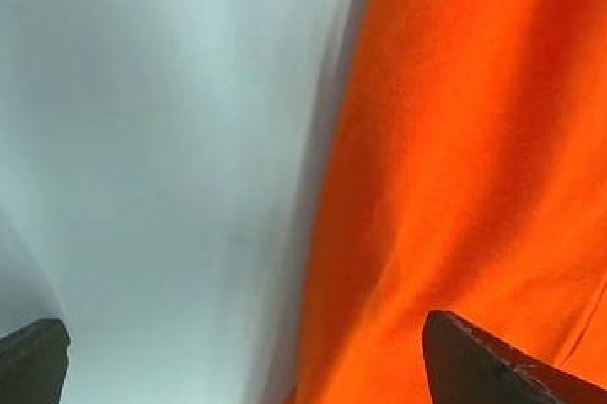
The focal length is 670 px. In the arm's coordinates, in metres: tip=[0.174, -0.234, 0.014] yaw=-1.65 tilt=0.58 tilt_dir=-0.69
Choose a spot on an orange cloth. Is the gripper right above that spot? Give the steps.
Orange cloth: pixel (553, 165)
Going straight down, the gripper lands at: (221, 298)
Error right in the picture ≈ 0.084 m
Error up in the picture ≈ 0.026 m
Picture right, in the arm's axes = (cos(yaw), sin(yaw)) = (cos(-1.65), sin(-1.65)) = (-0.079, -0.997)
Picture up, in the arm's axes = (-sin(yaw), cos(yaw)) = (0.997, -0.079)
Move = error right × picture right + error up × picture up = 0.084 × (-0.079, -0.997) + 0.026 × (0.997, -0.079) = (0.019, -0.086) m
Target = tip + move = (0.174, -0.234) + (0.019, -0.086) = (0.193, -0.320) m
Distance to move = √(0.019² + (-0.086)²) = 0.088 m
Lined up (within 0.02 m)? 0.088 ≥ 0.02, so no
